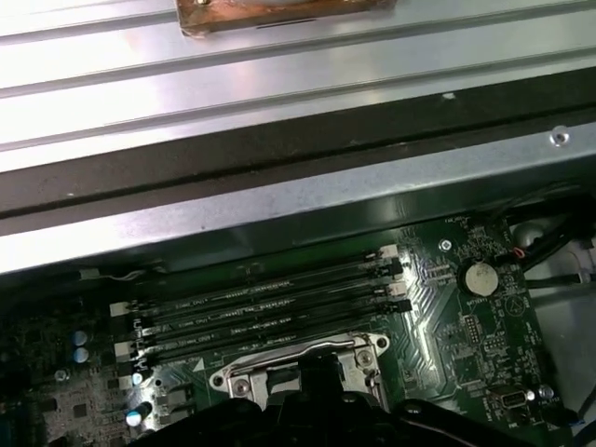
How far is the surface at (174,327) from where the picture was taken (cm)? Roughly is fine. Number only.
21
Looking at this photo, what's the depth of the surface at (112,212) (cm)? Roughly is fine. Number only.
7
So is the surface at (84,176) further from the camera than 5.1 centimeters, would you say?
yes
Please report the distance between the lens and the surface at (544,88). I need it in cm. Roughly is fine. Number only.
8
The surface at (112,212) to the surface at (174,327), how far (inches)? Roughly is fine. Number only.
6
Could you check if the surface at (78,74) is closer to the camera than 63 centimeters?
yes
